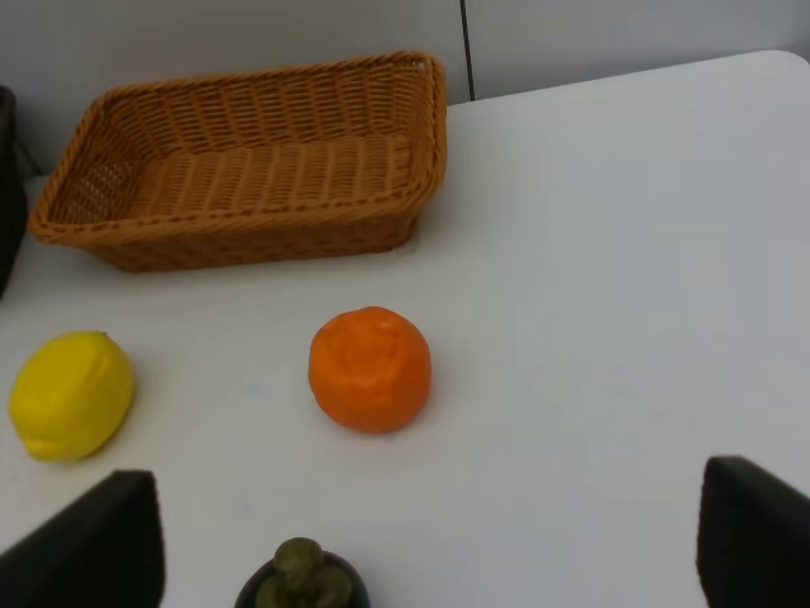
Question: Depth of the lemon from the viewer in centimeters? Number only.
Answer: 43.8

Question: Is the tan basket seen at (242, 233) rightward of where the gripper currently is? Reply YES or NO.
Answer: NO

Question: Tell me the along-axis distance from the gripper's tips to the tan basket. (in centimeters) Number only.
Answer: 38.1

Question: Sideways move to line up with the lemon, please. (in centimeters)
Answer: left by 19.2

